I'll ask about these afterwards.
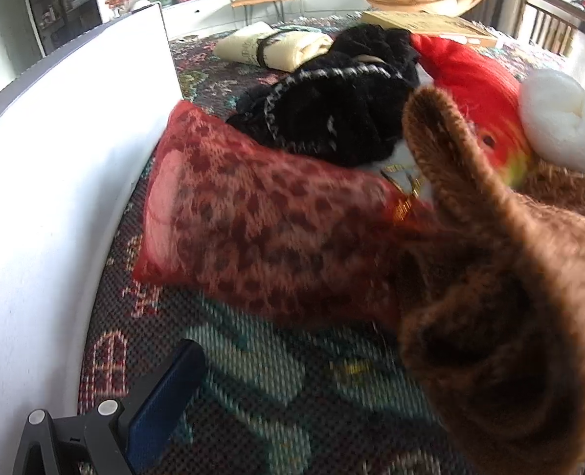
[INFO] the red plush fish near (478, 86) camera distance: 119 mm
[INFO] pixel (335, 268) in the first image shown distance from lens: 97 mm
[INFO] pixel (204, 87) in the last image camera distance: 264 mm
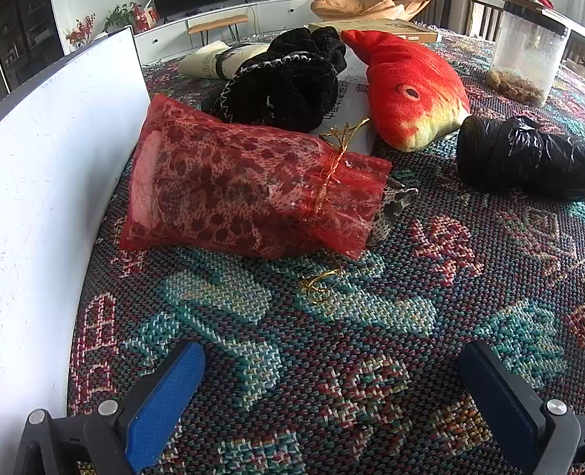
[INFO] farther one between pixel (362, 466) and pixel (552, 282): Pixel (552, 282)
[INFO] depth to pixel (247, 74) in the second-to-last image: 268 mm
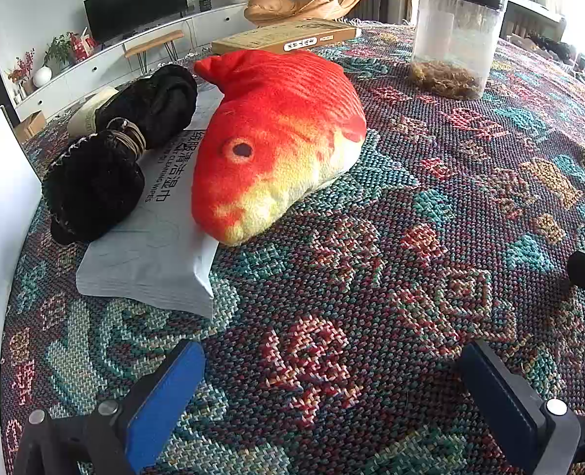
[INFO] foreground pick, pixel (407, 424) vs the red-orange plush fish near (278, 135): Pixel (407, 424)
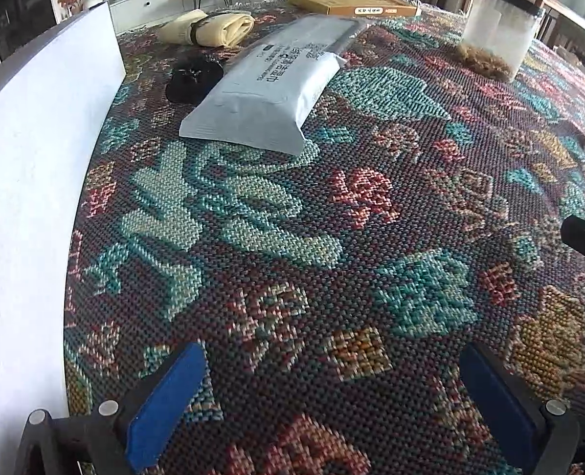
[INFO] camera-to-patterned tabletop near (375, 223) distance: 151 mm
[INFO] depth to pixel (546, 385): 94 mm
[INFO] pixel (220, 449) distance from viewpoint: 94 mm
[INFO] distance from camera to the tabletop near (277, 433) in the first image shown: 93 mm
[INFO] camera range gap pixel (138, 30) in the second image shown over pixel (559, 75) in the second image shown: 1565 mm
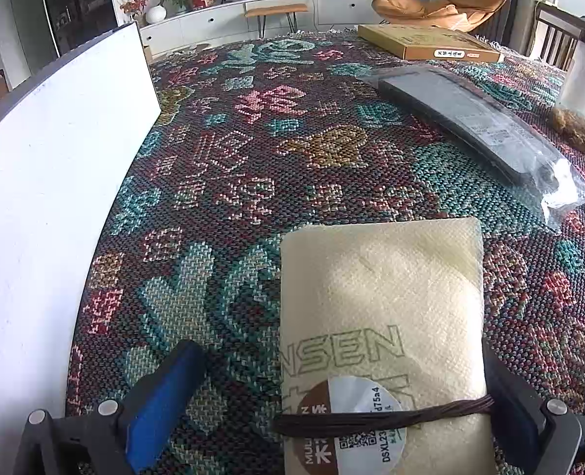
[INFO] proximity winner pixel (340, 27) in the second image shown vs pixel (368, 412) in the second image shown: Pixel (368, 412) in the second image shown
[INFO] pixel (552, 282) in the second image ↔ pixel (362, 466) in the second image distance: 131 mm
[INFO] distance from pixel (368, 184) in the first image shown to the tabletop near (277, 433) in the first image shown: 95 mm
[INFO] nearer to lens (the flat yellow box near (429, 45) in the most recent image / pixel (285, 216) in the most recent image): Pixel (285, 216) in the most recent image
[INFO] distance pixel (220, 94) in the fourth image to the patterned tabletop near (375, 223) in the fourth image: 132 mm
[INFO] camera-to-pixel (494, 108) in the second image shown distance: 234 mm
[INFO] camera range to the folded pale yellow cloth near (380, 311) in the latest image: 83 mm
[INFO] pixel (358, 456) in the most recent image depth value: 59 mm
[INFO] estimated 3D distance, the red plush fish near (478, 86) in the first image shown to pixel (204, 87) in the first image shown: 242 mm
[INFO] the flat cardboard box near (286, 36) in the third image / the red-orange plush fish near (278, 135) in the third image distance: 329 mm
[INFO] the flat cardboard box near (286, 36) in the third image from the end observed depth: 351 mm
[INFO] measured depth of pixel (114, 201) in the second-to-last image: 167 mm
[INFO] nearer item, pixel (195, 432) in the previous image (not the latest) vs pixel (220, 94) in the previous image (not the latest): Pixel (195, 432) in the previous image (not the latest)
